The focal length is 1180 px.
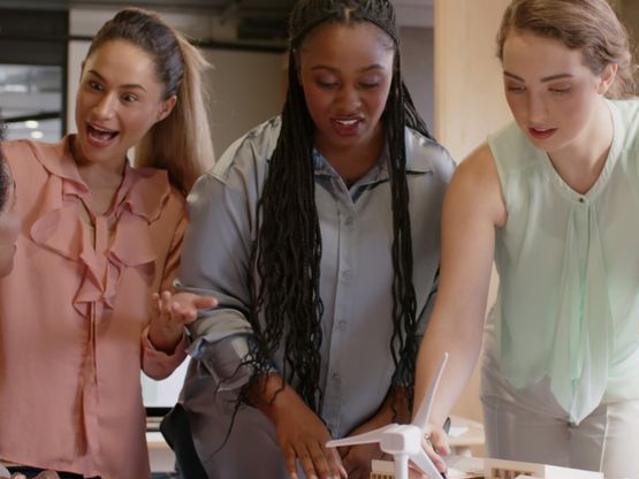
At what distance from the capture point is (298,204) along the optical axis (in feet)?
6.70

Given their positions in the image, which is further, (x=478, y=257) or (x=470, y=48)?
(x=470, y=48)

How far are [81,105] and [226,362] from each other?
0.57 m

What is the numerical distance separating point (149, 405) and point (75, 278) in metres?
2.08

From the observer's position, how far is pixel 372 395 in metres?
2.05

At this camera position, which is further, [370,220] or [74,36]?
[74,36]

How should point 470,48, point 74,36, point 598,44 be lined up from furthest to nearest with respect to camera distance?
point 74,36, point 470,48, point 598,44

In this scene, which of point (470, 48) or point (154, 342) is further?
point (470, 48)

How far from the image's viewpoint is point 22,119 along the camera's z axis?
7.82 meters

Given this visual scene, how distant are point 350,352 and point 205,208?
1.16 ft

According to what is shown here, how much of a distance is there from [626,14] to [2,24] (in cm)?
438

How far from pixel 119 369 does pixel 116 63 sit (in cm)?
56

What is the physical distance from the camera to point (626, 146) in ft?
6.63

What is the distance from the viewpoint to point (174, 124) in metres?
2.33

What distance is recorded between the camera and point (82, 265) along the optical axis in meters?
2.08

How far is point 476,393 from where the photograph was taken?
16.4 feet

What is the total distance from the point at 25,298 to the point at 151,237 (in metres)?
0.25

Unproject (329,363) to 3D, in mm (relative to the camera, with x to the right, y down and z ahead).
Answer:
(18, 214, 2040)

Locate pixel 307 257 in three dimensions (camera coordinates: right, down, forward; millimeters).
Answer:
(-20, 31, 2025)

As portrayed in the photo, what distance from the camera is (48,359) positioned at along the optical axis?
2.06 m

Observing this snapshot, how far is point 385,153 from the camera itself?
6.86 ft

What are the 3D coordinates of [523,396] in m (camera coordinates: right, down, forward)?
(0.37, 0.29, 2.14)

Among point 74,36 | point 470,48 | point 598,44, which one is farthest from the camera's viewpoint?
point 74,36
